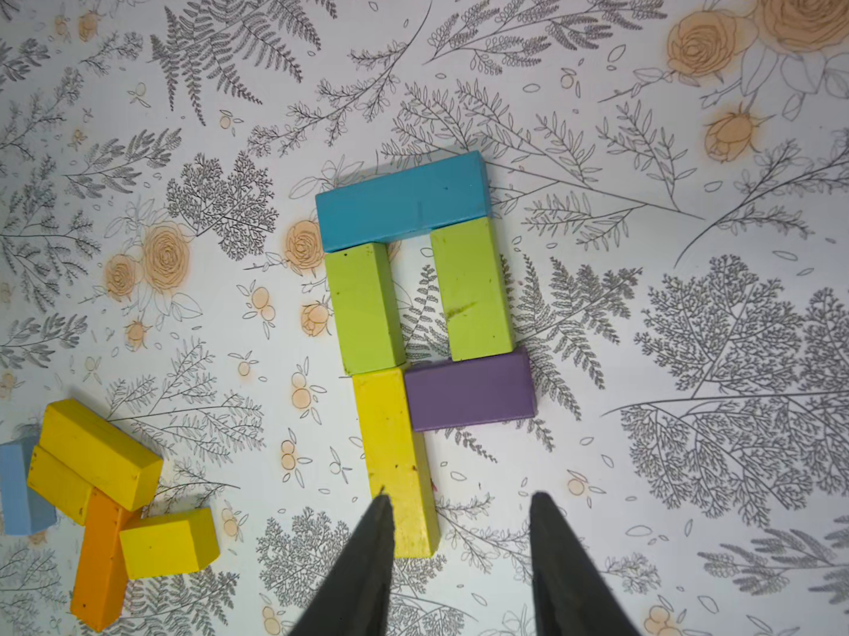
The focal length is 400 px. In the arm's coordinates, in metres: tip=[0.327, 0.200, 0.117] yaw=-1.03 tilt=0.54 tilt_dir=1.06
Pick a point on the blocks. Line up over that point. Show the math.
Blocks: pixel (364, 307)
Spot straight below the gripper: (514, 409)
Gap right in the image ≈ -0.076 m
Gap up in the image ≈ 0.042 m
Image right, in the arm's axes = (cos(yaw), sin(yaw)) = (cos(-1.03), sin(-1.03)) = (0.515, -0.857)
Image up, in the arm's axes = (-sin(yaw), cos(yaw)) = (0.857, 0.515)
Move = gap right · image right + gap up · image up = -0.076 · (0.515, -0.857) + 0.042 · (0.857, 0.515) = (-0.003, 0.087) m
Goal = tip + move = (0.327, 0.200) + (-0.003, 0.087) = (0.324, 0.287) m
Length of the move = √((-0.003)² + 0.087²) = 0.087 m
Lined up before the move (within 0.02 m)? 0.087 ≥ 0.02, so no
